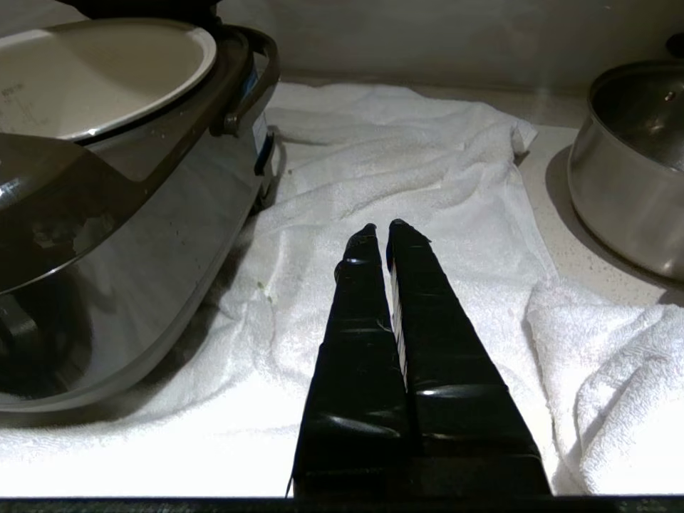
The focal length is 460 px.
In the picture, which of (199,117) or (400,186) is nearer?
(199,117)

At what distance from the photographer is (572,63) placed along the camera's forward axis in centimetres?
57.9

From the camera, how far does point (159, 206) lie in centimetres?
28.7

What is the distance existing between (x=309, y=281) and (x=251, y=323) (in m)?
0.063

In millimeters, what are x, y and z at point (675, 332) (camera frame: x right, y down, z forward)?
(217, 49, 293)

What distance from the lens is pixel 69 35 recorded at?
427 mm

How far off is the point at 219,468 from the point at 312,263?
190 millimetres

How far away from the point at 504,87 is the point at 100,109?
0.498m

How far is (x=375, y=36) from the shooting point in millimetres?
623

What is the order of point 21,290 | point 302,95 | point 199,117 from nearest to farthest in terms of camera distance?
point 21,290
point 199,117
point 302,95

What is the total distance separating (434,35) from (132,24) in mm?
365

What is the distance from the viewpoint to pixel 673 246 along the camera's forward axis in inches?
14.90

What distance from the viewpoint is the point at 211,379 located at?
1.179 feet

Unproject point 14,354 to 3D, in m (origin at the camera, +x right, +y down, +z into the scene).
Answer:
(-0.173, 0.052, 0.247)

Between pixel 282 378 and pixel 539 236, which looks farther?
pixel 539 236

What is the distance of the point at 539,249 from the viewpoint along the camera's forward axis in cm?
45.0

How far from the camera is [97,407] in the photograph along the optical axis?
350 mm
